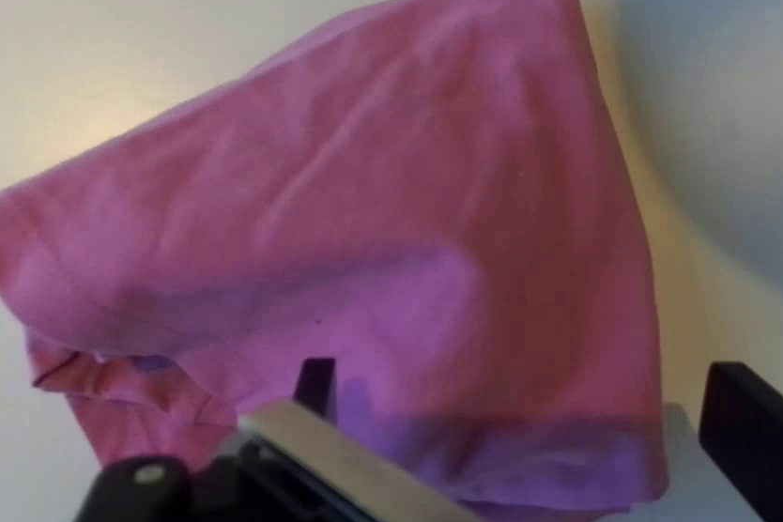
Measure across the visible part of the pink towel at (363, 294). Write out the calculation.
Actual size: about 18.2 cm
Endpoints: (39, 387), (638, 217)
Apparent size = sqrt((638 - 39)^2 + (387 - 217)^2) = 623 px
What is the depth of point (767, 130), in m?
0.24
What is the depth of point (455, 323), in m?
0.17
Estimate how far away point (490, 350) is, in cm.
17.6
